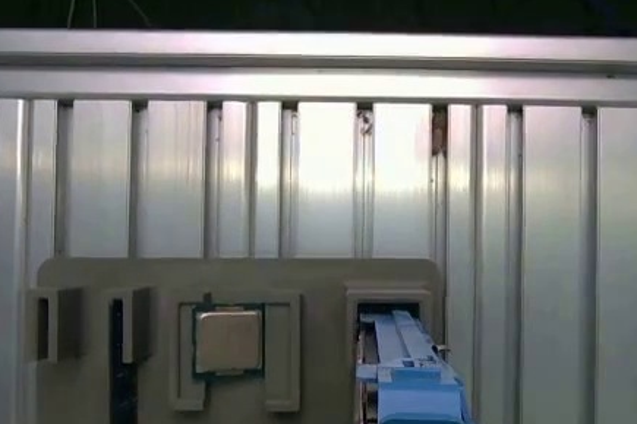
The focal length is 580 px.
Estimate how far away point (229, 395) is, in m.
0.30
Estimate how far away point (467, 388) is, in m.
0.31
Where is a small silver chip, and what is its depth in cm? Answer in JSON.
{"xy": [227, 332], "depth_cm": 28.7}
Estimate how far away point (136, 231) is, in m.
0.31
